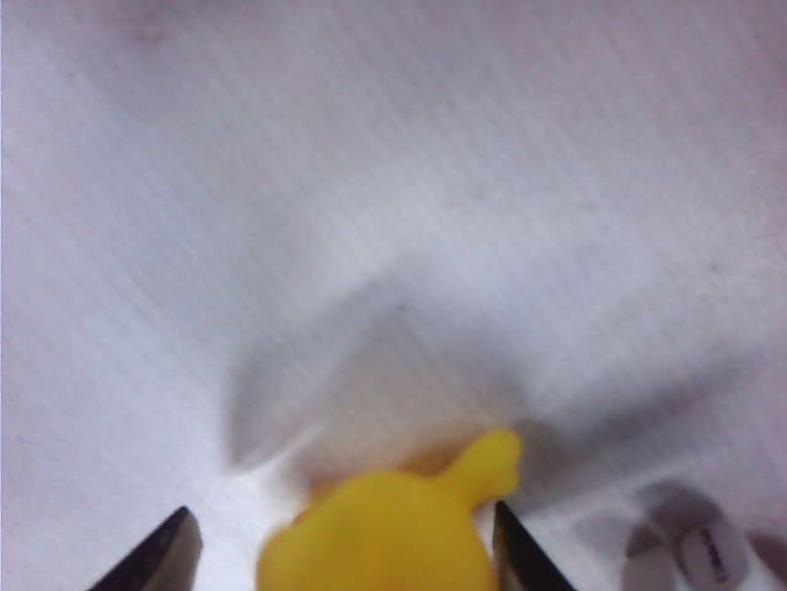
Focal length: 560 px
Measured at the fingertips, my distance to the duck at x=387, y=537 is 0.013 m.
